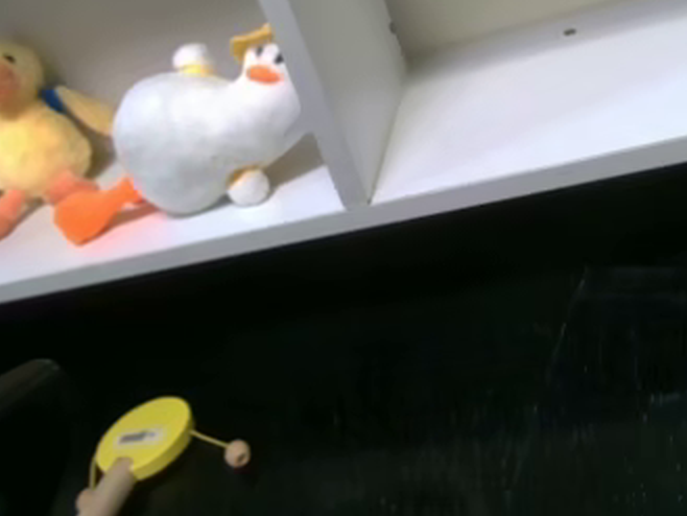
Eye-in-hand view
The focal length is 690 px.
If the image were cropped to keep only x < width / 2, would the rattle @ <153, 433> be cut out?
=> No.
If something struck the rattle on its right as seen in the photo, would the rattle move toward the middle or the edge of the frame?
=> The edge.
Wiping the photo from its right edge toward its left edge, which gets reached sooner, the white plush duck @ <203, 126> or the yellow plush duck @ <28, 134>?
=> The white plush duck.
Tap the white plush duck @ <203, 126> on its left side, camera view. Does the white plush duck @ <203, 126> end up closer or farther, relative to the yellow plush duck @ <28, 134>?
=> Farther.
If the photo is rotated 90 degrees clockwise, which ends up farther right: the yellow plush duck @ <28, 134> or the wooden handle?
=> The yellow plush duck.
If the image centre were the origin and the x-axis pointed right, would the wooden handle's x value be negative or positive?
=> Negative.
